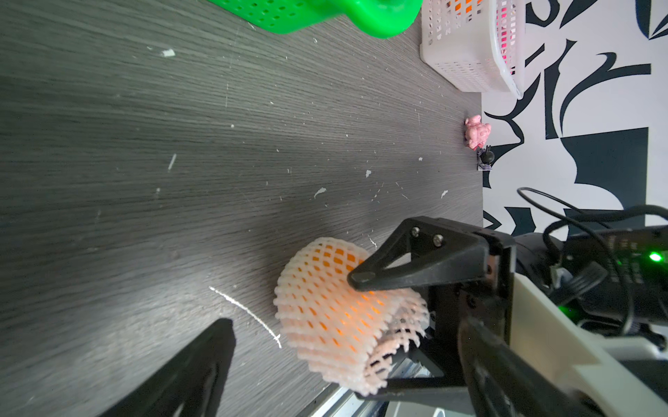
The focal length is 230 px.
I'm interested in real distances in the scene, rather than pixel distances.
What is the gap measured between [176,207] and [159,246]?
2.1 cm

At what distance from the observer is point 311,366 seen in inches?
5.18

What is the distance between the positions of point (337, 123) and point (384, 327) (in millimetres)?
171

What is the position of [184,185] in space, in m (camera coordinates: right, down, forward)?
(-0.092, -0.008, 0.137)

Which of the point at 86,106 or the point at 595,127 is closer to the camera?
the point at 86,106

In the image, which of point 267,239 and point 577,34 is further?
point 577,34

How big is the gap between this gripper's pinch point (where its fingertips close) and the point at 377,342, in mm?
49

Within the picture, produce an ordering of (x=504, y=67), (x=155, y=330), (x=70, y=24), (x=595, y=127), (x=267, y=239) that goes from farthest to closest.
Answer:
1. (x=595, y=127)
2. (x=504, y=67)
3. (x=267, y=239)
4. (x=155, y=330)
5. (x=70, y=24)

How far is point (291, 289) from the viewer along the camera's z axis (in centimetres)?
15.0

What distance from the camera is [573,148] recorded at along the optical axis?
0.56 m

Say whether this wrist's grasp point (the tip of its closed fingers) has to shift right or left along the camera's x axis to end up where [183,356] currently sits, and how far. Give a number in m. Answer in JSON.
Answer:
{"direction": "left", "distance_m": 0.048}

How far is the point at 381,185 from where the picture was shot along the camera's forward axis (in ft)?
0.94

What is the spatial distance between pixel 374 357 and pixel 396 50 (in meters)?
0.33

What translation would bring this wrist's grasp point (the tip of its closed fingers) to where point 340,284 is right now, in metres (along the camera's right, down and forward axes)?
(0.000, -0.003, 0.048)

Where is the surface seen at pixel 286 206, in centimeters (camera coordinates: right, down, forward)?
(-4.3, 0.5, 18.8)

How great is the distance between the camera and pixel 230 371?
0.519 feet

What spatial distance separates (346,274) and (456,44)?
32.1 cm

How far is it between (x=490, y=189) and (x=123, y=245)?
794 millimetres

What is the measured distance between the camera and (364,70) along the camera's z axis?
10.17 inches

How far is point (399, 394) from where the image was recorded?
0.443ft

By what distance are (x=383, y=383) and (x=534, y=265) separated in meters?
0.13

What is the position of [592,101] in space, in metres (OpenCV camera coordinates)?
(0.581, -0.213, 0.535)

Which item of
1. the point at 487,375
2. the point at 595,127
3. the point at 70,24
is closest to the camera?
the point at 487,375

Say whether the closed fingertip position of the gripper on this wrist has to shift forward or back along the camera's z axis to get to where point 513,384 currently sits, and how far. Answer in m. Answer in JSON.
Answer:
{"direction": "back", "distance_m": 0.030}

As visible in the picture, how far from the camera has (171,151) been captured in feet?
0.43

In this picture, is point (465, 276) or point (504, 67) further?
point (504, 67)

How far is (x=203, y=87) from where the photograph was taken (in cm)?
14.4
